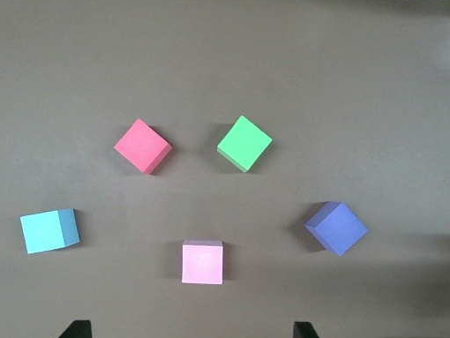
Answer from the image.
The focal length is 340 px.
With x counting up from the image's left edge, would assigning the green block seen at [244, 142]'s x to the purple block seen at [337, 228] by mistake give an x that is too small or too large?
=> Too small.
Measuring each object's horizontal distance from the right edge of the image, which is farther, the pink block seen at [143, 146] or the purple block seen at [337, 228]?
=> The pink block.
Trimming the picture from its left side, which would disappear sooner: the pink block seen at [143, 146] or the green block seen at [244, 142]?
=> The pink block.
